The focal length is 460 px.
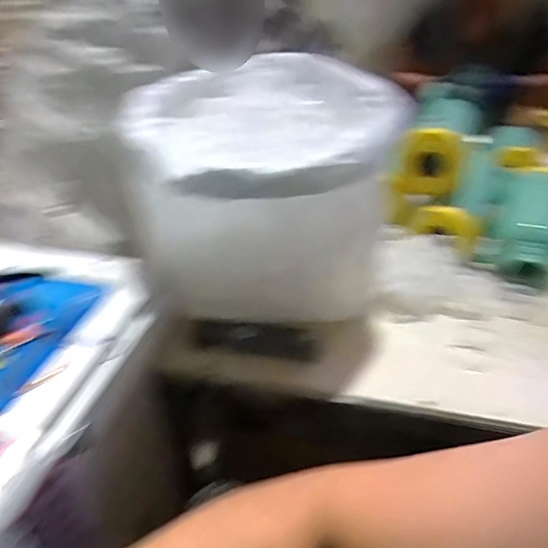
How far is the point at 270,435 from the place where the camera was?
2.858 feet

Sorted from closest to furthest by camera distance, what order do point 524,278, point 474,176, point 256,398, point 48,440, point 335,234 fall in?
point 48,440
point 335,234
point 256,398
point 524,278
point 474,176

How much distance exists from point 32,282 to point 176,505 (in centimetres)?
48.5

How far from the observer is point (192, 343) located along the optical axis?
0.75 metres

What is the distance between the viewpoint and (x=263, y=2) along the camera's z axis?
58.60 inches

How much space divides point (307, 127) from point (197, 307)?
353mm

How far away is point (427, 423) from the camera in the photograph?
675 millimetres

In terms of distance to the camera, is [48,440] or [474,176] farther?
[474,176]

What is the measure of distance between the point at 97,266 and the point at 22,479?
365 millimetres

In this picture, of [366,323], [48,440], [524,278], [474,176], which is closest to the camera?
[48,440]

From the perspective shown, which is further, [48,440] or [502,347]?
[502,347]

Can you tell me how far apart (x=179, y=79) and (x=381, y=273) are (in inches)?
19.06

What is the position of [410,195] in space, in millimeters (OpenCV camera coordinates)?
(295, -170, 1006)

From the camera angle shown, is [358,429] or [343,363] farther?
[343,363]

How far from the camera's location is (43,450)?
488mm

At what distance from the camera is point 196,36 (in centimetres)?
96.2

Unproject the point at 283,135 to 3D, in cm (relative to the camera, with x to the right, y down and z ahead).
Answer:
(1.4, -20.8, 70.0)

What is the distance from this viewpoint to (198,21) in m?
0.93

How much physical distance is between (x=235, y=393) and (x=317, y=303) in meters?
0.20

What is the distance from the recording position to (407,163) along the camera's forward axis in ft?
3.25

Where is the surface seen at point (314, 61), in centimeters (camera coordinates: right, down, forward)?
(6.5, -33.9, 74.1)

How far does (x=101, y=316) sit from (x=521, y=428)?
1.990 ft

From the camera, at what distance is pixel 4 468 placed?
450 millimetres
